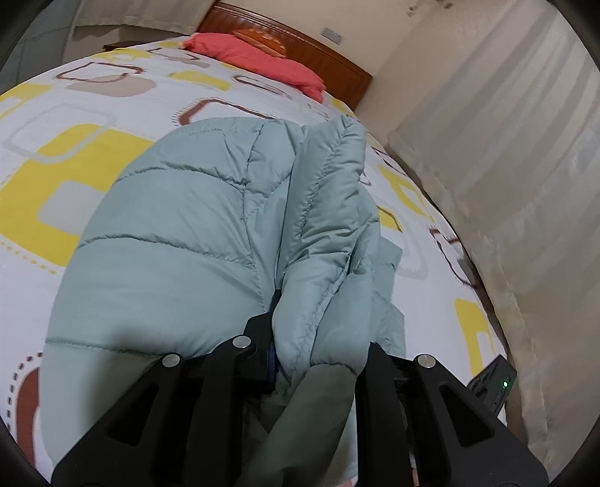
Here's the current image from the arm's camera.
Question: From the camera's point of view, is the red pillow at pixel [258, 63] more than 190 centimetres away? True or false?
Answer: False

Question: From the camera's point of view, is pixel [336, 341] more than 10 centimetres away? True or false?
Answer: False

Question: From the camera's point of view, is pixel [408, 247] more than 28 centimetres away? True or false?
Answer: True

